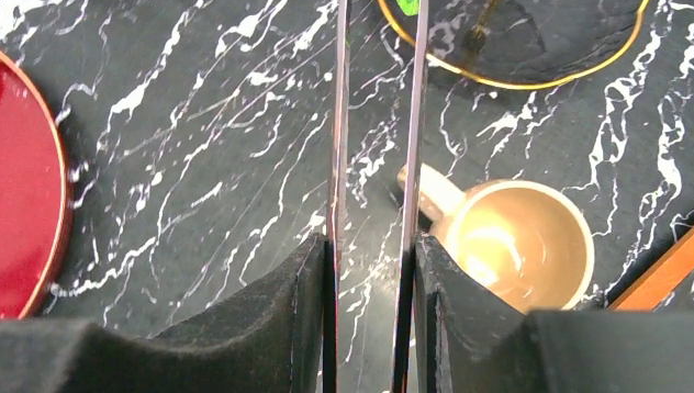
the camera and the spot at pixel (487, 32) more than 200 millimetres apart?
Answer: yes
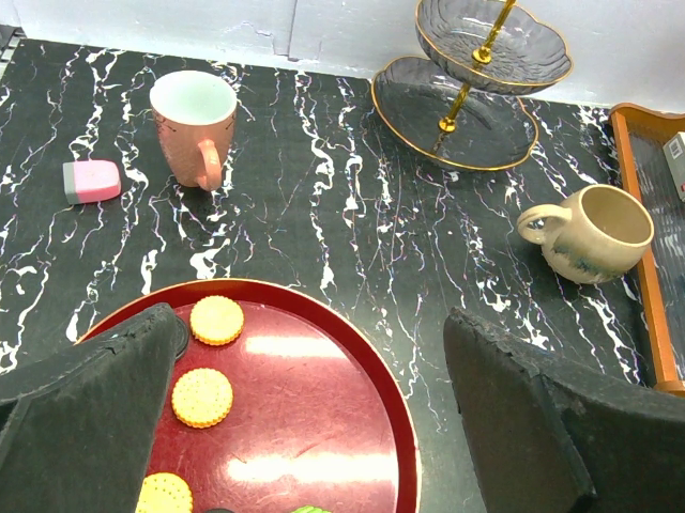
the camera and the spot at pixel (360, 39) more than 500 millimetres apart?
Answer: yes
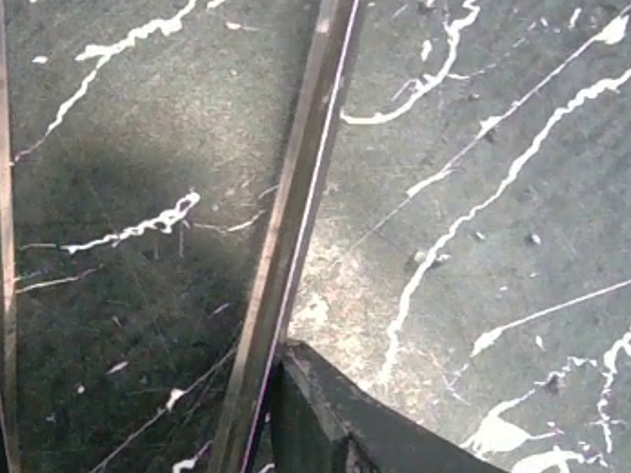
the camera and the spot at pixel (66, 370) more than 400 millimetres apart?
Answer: no
